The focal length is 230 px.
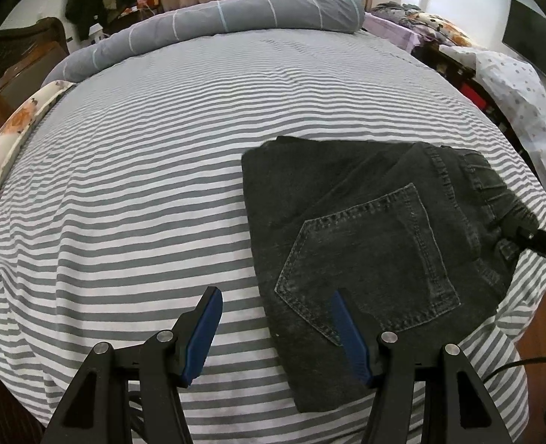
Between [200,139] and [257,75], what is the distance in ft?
0.703

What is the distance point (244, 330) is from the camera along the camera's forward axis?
15.4cm

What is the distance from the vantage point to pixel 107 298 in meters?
0.160

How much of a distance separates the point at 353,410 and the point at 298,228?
14.8 cm

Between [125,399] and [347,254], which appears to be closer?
[125,399]

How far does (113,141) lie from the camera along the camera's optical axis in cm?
28.1

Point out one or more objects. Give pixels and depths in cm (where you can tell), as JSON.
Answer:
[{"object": "rolled grey duvet", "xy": [238, 20]}, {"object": "floral pillow", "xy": [9, 139]}, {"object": "striped bed", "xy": [144, 165], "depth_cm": 24.6}, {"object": "cloth-covered stand", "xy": [517, 91]}, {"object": "cable", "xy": [528, 362]}]

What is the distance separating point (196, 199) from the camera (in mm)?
217

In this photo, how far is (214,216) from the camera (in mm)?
206

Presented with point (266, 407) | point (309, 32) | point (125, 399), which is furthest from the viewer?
point (309, 32)

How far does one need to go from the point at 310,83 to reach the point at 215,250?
34.6 cm

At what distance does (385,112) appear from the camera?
320 mm

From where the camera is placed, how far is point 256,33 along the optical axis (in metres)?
0.616

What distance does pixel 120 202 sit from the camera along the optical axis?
21.7 cm

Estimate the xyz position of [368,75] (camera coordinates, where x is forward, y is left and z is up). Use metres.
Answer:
(0.412, -0.214, 0.332)

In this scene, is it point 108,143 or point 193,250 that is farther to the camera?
point 108,143

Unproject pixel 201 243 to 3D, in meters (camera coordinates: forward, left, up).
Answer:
(0.191, 0.061, -0.018)

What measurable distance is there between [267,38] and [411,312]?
0.788 meters
